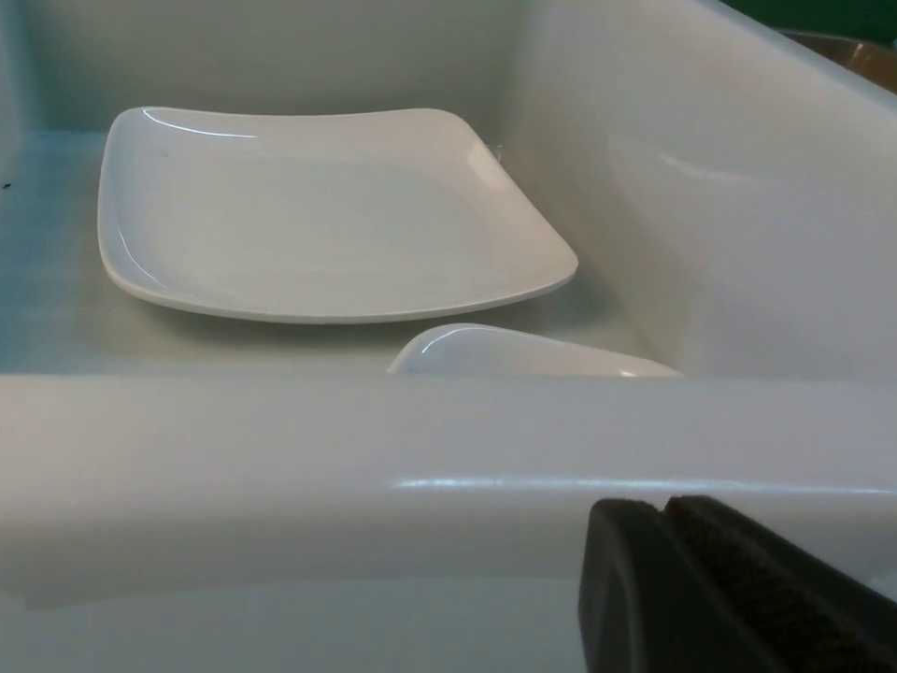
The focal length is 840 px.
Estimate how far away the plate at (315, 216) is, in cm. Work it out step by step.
Real size ≈ 26.0 cm
Opposite edges: (97, 214), (544, 218)
Size in pixels = sqrt((544 - 97)^2 + (218 - 214)^2) = 447 px
Depth = focal length * real size / size in pixels = 840 * 26.0 / 447 = 48.9 cm
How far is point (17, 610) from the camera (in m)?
0.120
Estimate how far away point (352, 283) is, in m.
0.440
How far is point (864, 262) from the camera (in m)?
0.287
